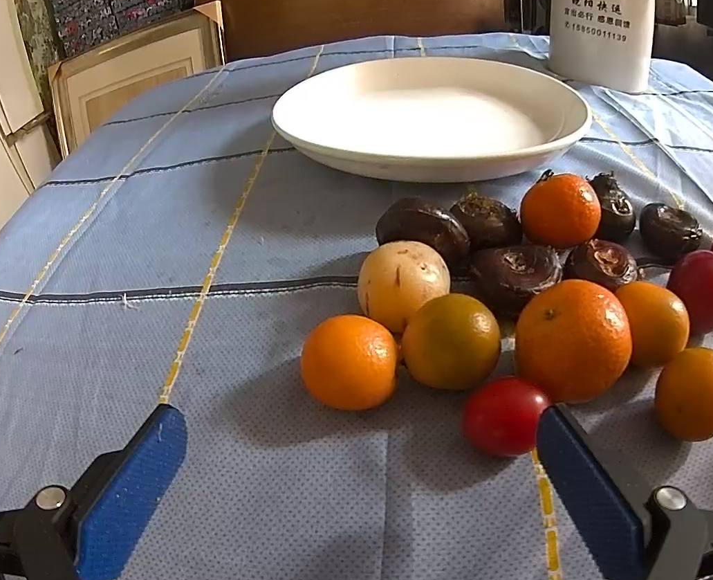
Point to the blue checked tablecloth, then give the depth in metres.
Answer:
[241, 222], 0.268 metres

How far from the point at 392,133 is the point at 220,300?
196 mm

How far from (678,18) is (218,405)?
2531 mm

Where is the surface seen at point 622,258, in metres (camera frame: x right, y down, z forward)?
(0.129, -0.015, 0.177)

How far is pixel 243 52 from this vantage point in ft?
3.537

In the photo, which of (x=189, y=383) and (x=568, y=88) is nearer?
(x=189, y=383)

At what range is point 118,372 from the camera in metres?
0.188

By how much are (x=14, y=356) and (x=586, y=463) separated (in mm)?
294

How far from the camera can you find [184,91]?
54.3 cm

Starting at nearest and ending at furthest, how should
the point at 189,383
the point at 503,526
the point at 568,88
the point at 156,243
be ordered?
the point at 503,526
the point at 189,383
the point at 156,243
the point at 568,88

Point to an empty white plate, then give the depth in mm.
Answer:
(431,118), 339 mm

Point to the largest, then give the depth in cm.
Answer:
[573,340], 13.2 cm

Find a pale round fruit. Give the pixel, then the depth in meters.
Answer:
(403,284), 0.171 meters

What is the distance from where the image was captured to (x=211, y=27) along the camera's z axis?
991mm

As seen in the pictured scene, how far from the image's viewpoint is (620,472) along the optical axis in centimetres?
7.0

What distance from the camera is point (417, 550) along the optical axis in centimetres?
11.9

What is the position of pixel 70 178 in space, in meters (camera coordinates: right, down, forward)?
(-0.311, -0.121, 0.375)

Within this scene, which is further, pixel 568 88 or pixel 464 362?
pixel 568 88

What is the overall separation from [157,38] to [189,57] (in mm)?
133

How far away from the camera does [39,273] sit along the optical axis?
26.0 centimetres

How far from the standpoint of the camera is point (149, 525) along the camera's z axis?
130mm
